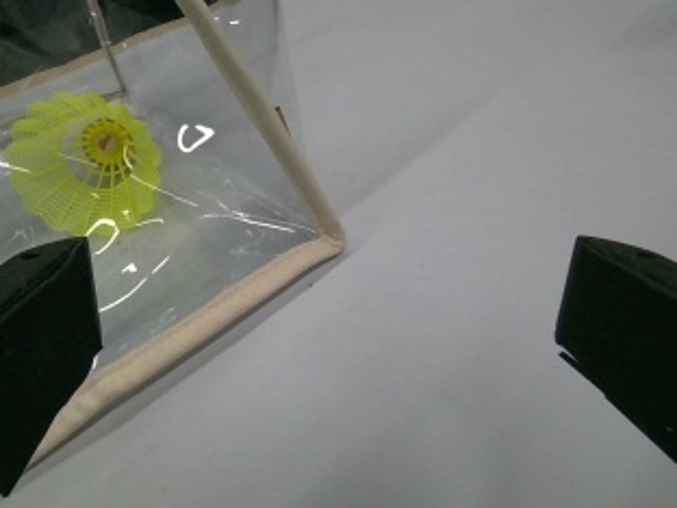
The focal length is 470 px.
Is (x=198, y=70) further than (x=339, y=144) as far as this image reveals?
Yes

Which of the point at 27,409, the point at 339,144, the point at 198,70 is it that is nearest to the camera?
the point at 27,409

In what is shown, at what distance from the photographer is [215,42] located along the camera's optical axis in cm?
15.8

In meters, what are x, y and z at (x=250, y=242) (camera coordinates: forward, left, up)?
(0.200, 0.038, 0.005)

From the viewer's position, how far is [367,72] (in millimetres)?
322

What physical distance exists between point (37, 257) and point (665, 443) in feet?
0.346

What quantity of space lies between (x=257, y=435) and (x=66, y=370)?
72 mm

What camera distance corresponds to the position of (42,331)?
0.070 m

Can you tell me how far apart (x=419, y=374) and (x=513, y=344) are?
3.3 centimetres

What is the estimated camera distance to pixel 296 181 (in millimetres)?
180

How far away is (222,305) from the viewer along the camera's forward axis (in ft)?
0.531

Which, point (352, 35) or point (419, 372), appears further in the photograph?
point (352, 35)

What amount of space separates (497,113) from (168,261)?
0.194 m

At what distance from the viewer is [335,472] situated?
0.127m

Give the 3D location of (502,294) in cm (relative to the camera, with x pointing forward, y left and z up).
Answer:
(17.2, -5.7, -1.4)

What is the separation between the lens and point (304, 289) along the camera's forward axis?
177 mm

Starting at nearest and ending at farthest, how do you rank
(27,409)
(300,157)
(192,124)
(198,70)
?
(27,409), (300,157), (192,124), (198,70)

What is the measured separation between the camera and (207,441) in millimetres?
134

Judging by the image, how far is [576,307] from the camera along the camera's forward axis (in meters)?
0.091

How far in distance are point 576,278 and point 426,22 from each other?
35.5 centimetres

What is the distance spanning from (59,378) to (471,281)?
140mm

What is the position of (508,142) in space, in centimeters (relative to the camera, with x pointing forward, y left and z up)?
(24.6, -8.5, 5.7)

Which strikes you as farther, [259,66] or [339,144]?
[259,66]
